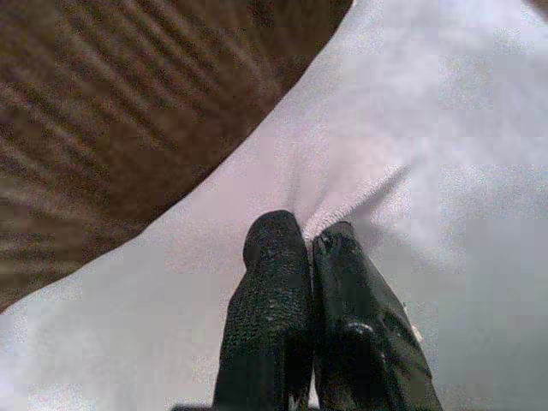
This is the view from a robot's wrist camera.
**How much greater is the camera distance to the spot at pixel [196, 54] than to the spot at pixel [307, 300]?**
357 mm

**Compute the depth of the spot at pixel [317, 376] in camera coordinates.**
64 mm

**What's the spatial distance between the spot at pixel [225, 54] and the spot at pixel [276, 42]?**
63 mm

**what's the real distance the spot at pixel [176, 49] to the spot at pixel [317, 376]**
432 mm

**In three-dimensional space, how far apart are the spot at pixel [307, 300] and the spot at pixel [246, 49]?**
421 mm

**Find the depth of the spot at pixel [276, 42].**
420 mm

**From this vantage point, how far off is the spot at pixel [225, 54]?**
427 mm

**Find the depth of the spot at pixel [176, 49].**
414 mm

